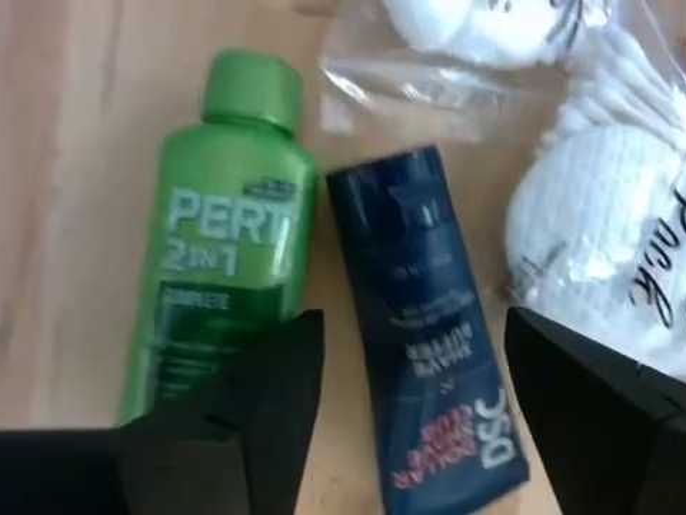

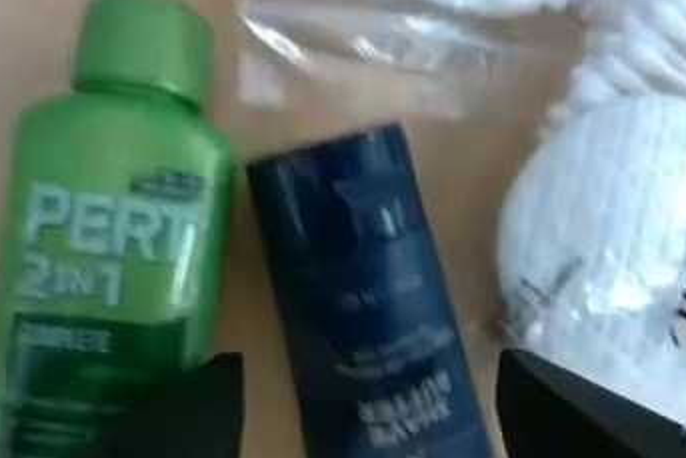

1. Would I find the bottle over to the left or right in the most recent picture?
Left.
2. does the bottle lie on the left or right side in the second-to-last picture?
Left.
